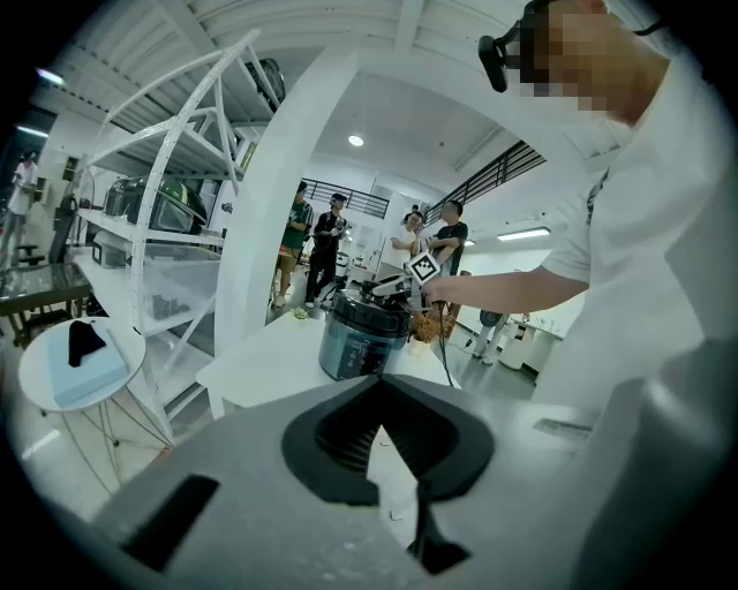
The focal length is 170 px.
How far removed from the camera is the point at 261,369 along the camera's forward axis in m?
0.400

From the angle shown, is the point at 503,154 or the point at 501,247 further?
the point at 501,247

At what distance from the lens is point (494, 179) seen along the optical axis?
2732mm

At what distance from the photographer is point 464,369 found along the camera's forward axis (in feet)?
6.566

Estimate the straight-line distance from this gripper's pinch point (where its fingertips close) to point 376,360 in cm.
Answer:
32.3

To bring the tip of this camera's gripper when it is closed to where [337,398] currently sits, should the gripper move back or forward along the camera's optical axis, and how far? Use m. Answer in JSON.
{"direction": "back", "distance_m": 0.031}

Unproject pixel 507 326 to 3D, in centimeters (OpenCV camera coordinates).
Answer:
(217.6, 56.0, 238.2)

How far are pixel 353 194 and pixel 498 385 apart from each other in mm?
6577

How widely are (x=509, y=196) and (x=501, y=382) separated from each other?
2889mm

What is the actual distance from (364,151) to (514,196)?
4980mm

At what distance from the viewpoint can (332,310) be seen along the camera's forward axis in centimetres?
46.8

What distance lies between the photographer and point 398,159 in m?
4.983

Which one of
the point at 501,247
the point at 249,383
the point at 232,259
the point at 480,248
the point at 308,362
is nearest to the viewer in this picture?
the point at 249,383

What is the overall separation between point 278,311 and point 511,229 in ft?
15.221

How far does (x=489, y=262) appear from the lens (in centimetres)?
387.7

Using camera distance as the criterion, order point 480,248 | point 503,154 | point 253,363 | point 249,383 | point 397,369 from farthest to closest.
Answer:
point 480,248
point 503,154
point 397,369
point 253,363
point 249,383

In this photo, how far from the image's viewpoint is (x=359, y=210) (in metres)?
5.980

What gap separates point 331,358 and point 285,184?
936mm

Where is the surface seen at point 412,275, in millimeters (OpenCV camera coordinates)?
(103, -43, 455)

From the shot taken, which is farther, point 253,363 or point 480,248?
point 480,248

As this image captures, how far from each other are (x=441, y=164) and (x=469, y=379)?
630.2 centimetres

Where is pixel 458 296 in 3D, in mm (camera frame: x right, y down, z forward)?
(238, 13, 459)

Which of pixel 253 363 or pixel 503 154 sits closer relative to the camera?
pixel 253 363

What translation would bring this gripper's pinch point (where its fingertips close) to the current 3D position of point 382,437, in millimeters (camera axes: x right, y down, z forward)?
(12, 273, 214)

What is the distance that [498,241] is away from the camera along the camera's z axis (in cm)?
369.6

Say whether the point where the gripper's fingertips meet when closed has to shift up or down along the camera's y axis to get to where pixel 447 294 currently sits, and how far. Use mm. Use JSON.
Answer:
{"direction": "up", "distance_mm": 47}

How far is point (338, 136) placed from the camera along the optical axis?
15.329 ft
